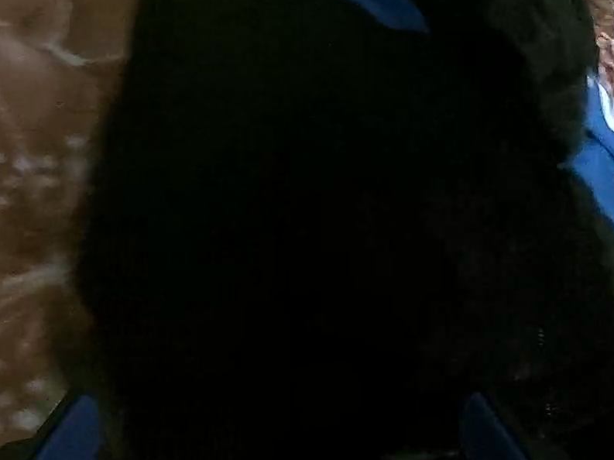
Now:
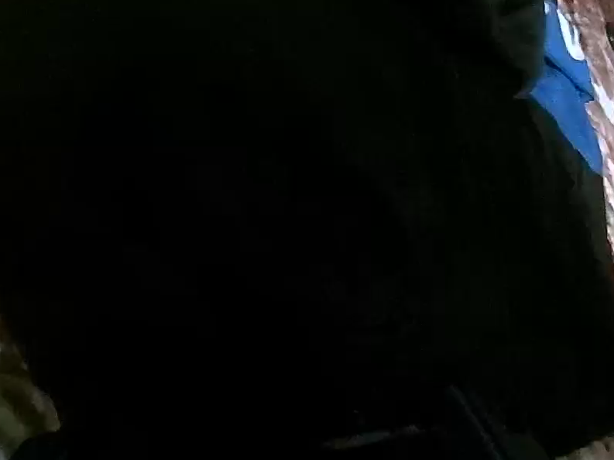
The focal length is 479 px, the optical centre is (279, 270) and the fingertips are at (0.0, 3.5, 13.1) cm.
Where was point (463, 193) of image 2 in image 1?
[510, 255]
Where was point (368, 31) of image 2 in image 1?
[437, 106]
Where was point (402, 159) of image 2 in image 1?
[462, 222]
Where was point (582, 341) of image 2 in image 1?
[603, 394]
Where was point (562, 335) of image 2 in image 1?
[586, 387]
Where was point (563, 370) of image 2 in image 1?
[584, 419]
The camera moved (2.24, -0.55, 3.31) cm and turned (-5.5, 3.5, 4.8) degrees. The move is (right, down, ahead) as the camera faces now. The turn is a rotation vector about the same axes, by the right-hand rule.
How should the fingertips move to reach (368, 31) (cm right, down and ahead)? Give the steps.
In image 1: (437, 106)
Lens distortion: too large to triangulate
Estimated depth ≈ 23.4 cm
Right of the camera ≈ 4.8 cm
Down from the camera ≈ -13.0 cm
Offset = (right, down, depth) - fingertips = (4.8, -13.0, 23.4) - (0.0, 3.5, 13.1) = (4.8, -16.5, 10.3) cm
Between the fingers? no
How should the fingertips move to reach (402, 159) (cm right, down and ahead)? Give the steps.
In image 1: (462, 222)
Lens distortion: too large to triangulate
Estimated depth ≈ 21.8 cm
Right of the camera ≈ 5.8 cm
Down from the camera ≈ -5.3 cm
Offset = (right, down, depth) - fingertips = (5.8, -5.3, 21.8) - (0.0, 3.5, 13.1) = (5.8, -8.8, 8.7) cm
Between the fingers? no
